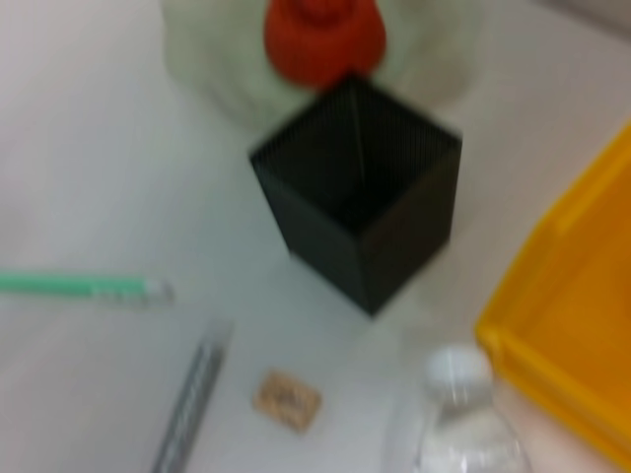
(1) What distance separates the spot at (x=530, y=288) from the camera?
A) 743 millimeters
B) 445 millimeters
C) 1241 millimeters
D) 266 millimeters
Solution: D)
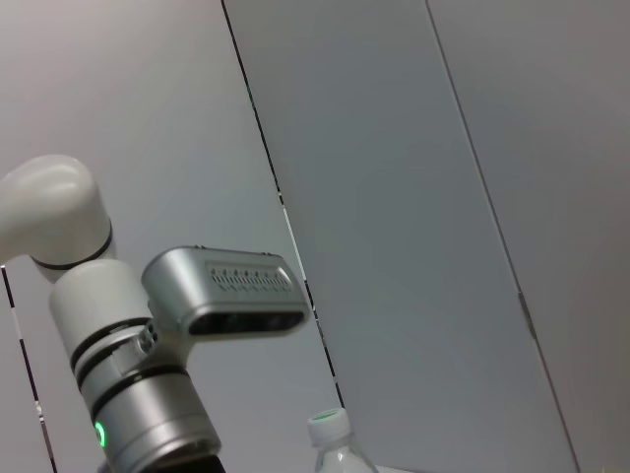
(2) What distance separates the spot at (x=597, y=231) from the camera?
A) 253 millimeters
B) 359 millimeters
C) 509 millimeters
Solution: C)
